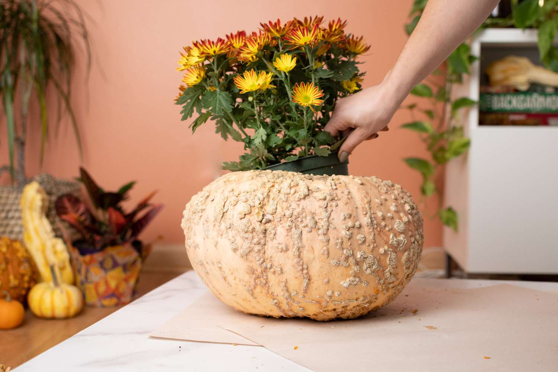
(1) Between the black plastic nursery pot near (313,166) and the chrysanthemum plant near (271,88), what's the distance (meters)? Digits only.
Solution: 0.12
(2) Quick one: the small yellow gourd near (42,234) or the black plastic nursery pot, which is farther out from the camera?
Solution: small yellow gourd
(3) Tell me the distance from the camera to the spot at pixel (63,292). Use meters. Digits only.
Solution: 1.71
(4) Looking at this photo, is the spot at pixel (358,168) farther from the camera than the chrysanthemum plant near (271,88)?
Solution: yes
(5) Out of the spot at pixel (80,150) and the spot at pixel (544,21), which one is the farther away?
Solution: spot at pixel (80,150)
